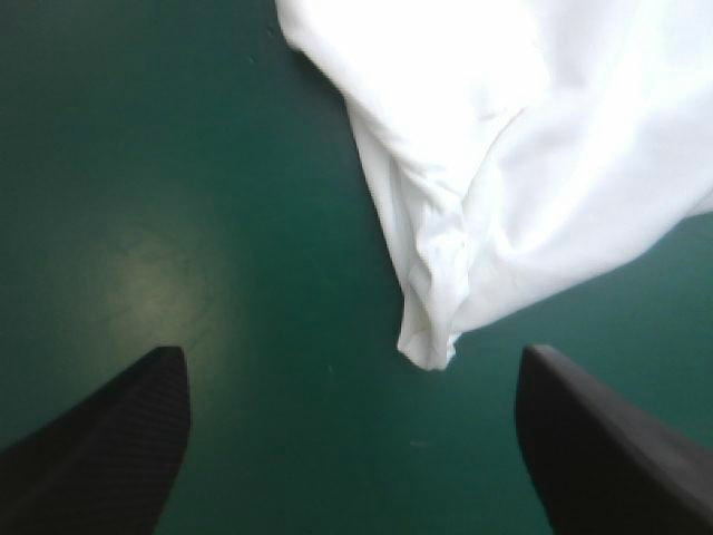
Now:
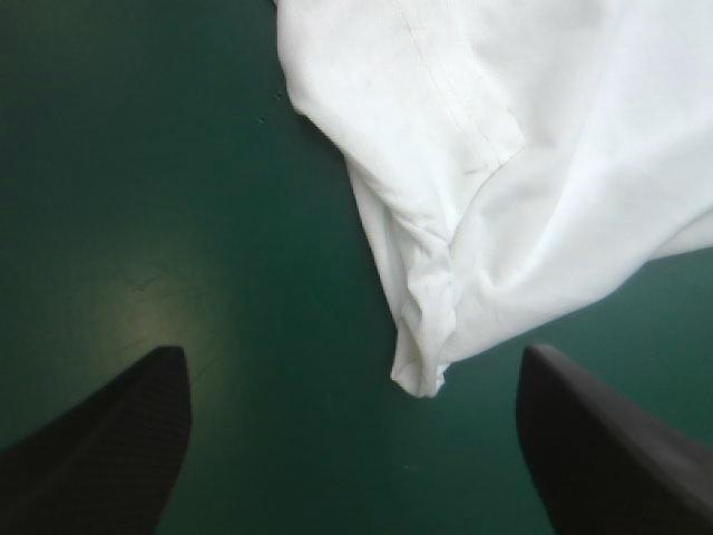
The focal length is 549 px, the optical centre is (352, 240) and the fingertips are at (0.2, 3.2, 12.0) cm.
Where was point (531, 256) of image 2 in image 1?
[554, 214]
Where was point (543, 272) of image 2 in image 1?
[565, 232]
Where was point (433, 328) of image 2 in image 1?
[444, 294]
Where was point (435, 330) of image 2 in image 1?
[446, 297]
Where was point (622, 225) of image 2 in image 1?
[656, 178]
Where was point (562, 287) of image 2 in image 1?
[586, 248]
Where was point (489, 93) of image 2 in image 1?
[513, 22]
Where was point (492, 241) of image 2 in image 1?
[511, 196]
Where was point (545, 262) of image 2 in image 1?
[568, 220]
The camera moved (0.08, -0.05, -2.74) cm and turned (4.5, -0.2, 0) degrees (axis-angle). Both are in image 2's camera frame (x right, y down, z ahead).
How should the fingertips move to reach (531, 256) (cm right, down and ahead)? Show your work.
Match in image 1: (554, 214)
Lens distortion: small
Corrected for the turn = (554, 214) rotated by (-4.5, 0.2, 0) degrees = (556, 257)
Parallax in x = 556 − 531 = 25 px
Pixels from centre = 556 − 352 = 204 px
Depth = (focal length × move right − pixels from centre × move ahead) / parallax = (549 × 0.08 − 204 × (-2.74)) / 25 = (43.92 − (-558.96)) / 25 = 602.88 / 25 = 24.1 cm
Right of the camera = (x − centre x) × depth / focal length = (531 − 352) × 24.1 / 549 = 7.9 cm
Down from the camera = (y − centre y) × depth / focal length = (256 − 240) × 24.1 / 549 = 0.7 cm
Offset = (right, down, depth) − fingertips = (7.9, 0.7, 24.1) − (0.2, 3.2, 12.0) = (7.7, -2.5, 12.1) cm
Between the fingers? no
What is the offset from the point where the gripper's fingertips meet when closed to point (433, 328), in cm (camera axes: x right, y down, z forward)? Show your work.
Match in image 1: (444, 294)
Lens distortion: small
Corrected for the turn = (444, 294) rotated by (-4.5, 0.2, 0) degrees = (447, 338)
Parallax in x = 447 − 433 = 14 px
Pixels from centre = 447 − 352 = 95 px
Depth = (focal length × move right − pixels from centre × move ahead) / parallax = (549 × 0.08 − 95 × (-2.74)) / 14 = (43.92 − (-260.3)) / 14 = 304.22 / 14 = 21.7 cm
Right of the camera = (x − centre x) × depth / focal length = (433 − 352) × 21.7 / 549 = 3.2 cm
Down from the camera = (y − centre y) × depth / focal length = (328 − 240) × 21.7 / 549 = 3.5 cm
Offset = (right, down, depth) − fingertips = (3.2, 3.5, 21.7) − (0.2, 3.2, 12.0) = (3.0, 0.3, 9.7) cm
Between the fingers? no
